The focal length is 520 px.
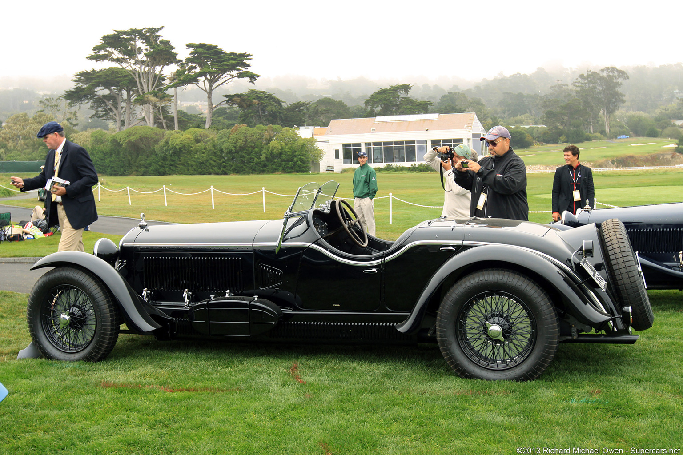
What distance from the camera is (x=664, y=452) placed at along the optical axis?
8.27 ft

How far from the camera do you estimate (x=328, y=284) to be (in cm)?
402

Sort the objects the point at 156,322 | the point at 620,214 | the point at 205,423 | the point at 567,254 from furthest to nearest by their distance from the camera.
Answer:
the point at 620,214 > the point at 156,322 > the point at 567,254 > the point at 205,423

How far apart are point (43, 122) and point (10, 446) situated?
267 ft

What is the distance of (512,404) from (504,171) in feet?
8.36

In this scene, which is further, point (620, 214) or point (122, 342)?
point (620, 214)

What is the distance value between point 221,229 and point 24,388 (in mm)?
1834

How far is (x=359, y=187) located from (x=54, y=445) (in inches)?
334

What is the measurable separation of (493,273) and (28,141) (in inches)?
3136

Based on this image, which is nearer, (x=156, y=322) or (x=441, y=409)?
(x=441, y=409)

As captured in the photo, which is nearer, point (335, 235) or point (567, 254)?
point (567, 254)

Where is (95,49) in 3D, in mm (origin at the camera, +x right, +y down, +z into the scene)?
(-35869, -26066, 75438)

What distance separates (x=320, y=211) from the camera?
172 inches

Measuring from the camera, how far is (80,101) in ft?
231

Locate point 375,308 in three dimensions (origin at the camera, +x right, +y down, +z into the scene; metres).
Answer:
(0.26, 0.62, 3.94)

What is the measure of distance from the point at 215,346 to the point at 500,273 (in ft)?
8.48

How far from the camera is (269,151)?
5503 cm

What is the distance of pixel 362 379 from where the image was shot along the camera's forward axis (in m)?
3.68

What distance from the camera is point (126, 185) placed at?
39.4 meters

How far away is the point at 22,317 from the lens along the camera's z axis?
5.72 metres

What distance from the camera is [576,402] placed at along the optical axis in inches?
123

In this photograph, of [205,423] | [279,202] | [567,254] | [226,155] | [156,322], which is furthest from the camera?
[226,155]

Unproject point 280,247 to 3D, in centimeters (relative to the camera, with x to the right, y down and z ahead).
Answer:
(-48, 16, 412)
